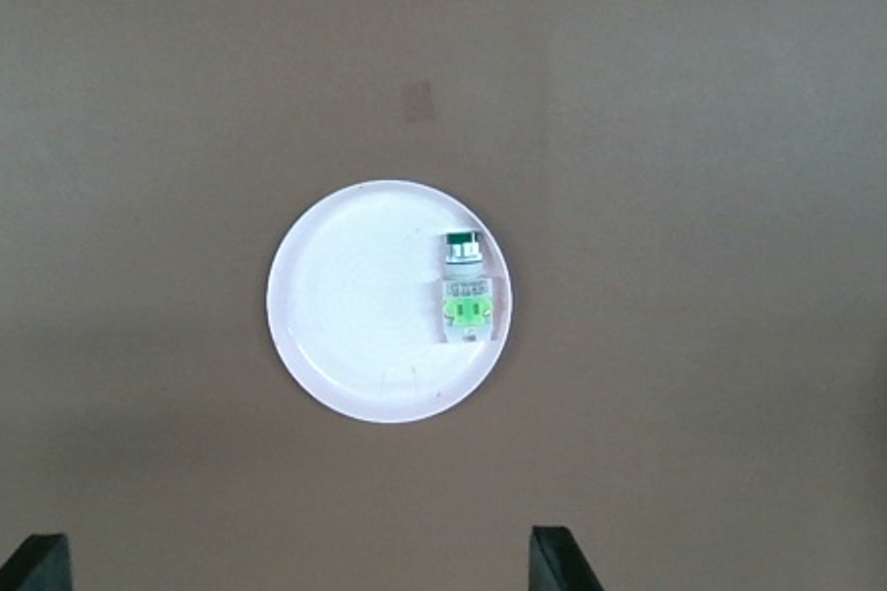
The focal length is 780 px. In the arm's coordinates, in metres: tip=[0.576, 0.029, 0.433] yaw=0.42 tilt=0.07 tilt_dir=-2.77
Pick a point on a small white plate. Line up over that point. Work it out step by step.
Small white plate: pixel (359, 265)
Where the gripper would land: (381, 285)
Error right in the picture: about -0.017 m
Error up in the picture: about 0.016 m
Picture right, in the arm's axes = (cos(yaw), sin(yaw)) = (cos(0.42), sin(0.42)) = (0.913, 0.408)
Picture up, in the arm's axes = (-sin(yaw), cos(yaw)) = (-0.408, 0.913)
Move = error right * picture right + error up * picture up = -0.017 * (0.913, 0.408) + 0.016 * (-0.408, 0.913) = (-0.022, 0.008) m
Target = tip + move = (0.576, 0.029) + (-0.022, 0.008) = (0.554, 0.037) m
Length of the move = sqrt((-0.022)^2 + 0.008^2) = 0.023 m
Lined up already (within 0.02 m)? 0.023 >= 0.02, so no
